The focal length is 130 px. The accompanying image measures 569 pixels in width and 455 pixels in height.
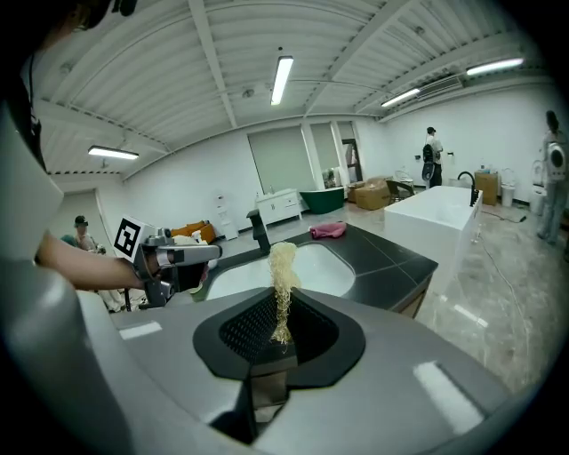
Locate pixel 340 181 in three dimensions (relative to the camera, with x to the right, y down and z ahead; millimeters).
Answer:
(1748, -1284, 4009)

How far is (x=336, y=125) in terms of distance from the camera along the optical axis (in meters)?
3.456

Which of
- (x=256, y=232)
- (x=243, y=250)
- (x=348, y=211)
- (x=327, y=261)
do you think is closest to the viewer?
(x=327, y=261)

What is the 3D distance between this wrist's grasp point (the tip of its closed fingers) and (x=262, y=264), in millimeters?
424

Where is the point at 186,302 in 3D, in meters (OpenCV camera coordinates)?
(-0.323, 0.264, 0.341)

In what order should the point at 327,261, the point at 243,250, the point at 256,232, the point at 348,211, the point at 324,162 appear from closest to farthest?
the point at 327,261
the point at 256,232
the point at 243,250
the point at 348,211
the point at 324,162

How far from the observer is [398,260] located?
0.964 feet

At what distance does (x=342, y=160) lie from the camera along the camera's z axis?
3771mm

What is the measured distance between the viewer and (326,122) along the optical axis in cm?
340.9

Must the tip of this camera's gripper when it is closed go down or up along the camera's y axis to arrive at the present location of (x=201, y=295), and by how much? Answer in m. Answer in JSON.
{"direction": "down", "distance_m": 0.189}

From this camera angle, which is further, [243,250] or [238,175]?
[238,175]

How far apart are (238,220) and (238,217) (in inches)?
3.85

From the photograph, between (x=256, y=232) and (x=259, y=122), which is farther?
(x=259, y=122)

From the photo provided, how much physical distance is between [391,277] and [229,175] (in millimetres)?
3665

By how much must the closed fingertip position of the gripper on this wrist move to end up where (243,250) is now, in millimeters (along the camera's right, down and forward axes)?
(-810, 496, 2407)

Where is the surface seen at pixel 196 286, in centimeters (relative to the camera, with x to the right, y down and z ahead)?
(-17.7, 13.0, 22.5)

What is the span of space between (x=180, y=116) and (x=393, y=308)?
138.86 inches

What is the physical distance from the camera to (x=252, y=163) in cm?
328.4

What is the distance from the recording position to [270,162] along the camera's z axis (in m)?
3.424

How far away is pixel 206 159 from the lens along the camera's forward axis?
118.54 inches

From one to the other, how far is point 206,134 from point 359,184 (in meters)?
4.134

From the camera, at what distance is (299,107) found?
2.930 metres

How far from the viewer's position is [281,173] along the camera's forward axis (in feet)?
11.665

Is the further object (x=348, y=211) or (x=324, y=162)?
(x=324, y=162)

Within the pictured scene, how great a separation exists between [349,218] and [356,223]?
33.6 cm

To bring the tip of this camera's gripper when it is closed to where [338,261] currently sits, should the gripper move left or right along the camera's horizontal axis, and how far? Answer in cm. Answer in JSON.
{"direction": "right", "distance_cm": 17.4}

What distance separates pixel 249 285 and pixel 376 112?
5.819 m
